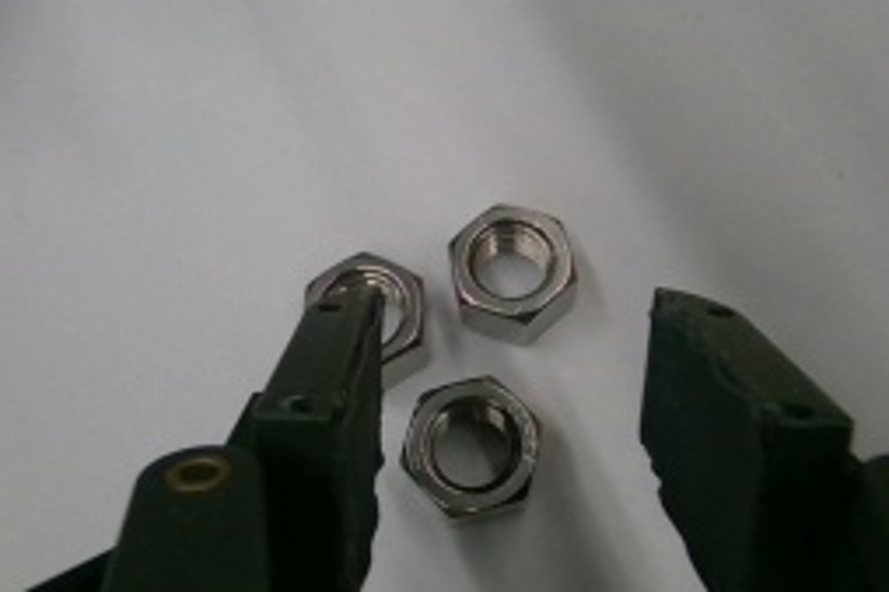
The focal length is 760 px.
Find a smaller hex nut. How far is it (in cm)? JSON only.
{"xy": [470, 404], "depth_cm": 12.7}
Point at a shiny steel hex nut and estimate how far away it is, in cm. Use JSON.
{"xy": [509, 229], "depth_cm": 13.7}
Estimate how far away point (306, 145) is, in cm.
15.9
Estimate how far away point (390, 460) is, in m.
0.132
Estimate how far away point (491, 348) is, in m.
0.139
